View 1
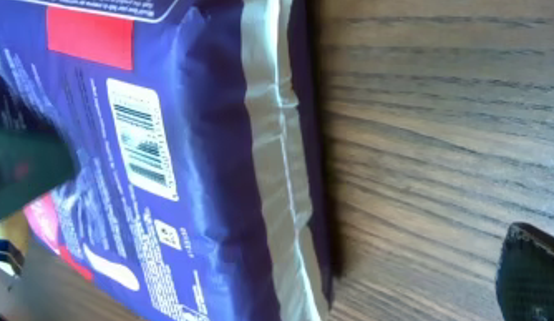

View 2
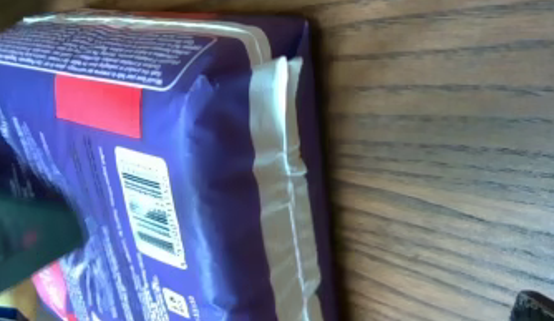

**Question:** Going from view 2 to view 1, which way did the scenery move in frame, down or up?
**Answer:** up

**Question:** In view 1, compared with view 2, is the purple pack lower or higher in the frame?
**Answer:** higher

